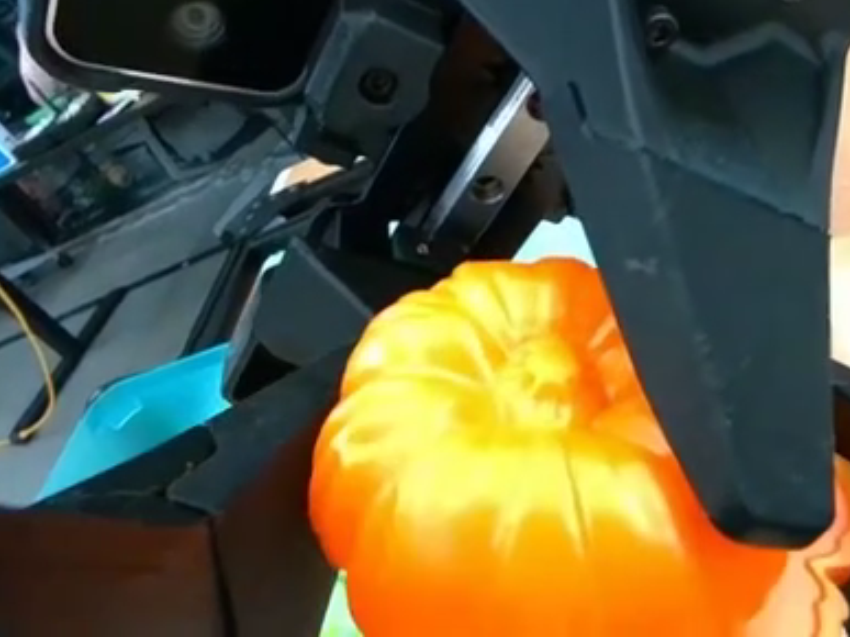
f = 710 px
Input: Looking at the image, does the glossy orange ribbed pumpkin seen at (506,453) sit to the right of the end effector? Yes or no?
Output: No.
